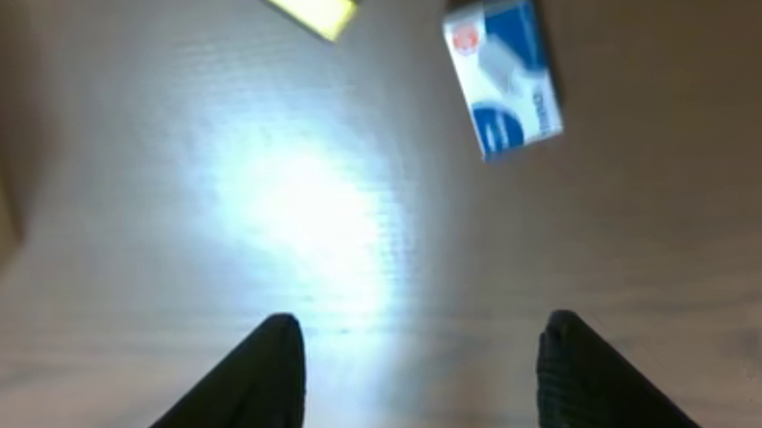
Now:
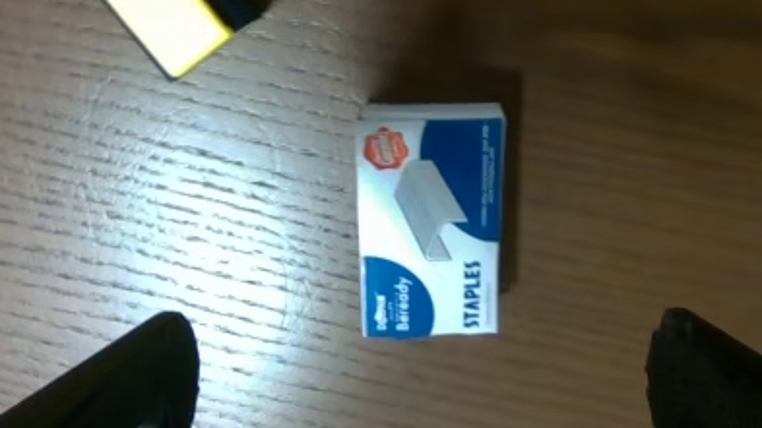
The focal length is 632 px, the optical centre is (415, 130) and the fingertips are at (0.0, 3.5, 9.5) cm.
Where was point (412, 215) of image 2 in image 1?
[490, 75]
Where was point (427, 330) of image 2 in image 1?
[521, 143]
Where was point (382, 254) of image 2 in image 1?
[481, 104]
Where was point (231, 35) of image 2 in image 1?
[356, 8]
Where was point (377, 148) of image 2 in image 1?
[460, 41]
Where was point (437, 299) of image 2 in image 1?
[522, 121]
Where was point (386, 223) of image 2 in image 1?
[478, 85]
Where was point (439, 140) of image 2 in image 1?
[495, 24]
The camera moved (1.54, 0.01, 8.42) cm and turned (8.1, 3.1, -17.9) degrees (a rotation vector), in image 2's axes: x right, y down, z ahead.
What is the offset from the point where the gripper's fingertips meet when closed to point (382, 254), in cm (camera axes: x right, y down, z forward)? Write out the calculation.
Match in image 1: (481, 104)
Lens distortion: small
Without the rotation = (481, 104) rotated by (-8.1, -3.1, 17.9) degrees = (438, 208)
Shift in x = 438 - 382 = 56 px
Pixels from centre = 438 - 415 = 23 px
Depth = (focal length × move right - pixels from centre × move ahead) / shift = (632 × 1.54 - 23 × 8.42) / 56 = (973.28 - 193.66) / 56 = 779.62 / 56 = 13.9 cm
Right of the camera = (x - centre x) × depth / focal length = (382 - 415) × 13.9 / 632 = -0.7 cm
Down from the camera = (y - centre y) × depth / focal length = (254 - 130) × 13.9 / 632 = 2.7 cm
From the fingertips = (right, down, depth) - fingertips = (-0.7, 2.7, 13.9) - (0.0, 3.5, 9.5) = (-0.7, -0.8, 4.4) cm
Would closing now pinch that exact spot? no
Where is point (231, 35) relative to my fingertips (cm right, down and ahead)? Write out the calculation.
Match in image 1: (356, 8)
Lens distortion: small
Without the rotation = (356, 8) rotated by (-8.1, -3.1, 17.9) degrees = (349, 80)
Shift in x = 349 - 231 = 118 px
Pixels from centre = 349 - 415 = -66 px
Depth = (focal length × move right - pixels from centre × move ahead) / shift = (632 × 1.54 - (-66) × 8.42) / 118 = (973.28 - (-555.72)) / 118 = 1529 / 118 = 13.0 cm
Right of the camera = (x - centre x) × depth / focal length = (231 - 415) × 13.0 / 632 = -3.8 cm
Down from the camera = (y - centre y) × depth / focal length = (35 - 130) × 13.0 / 632 = -2.0 cm
From the fingertips = (right, down, depth) - fingertips = (-3.8, -2.0, 13.0) - (0.0, 3.5, 9.5) = (-3.8, -5.5, 3.5) cm
Would closing now pinch that exact spot? no
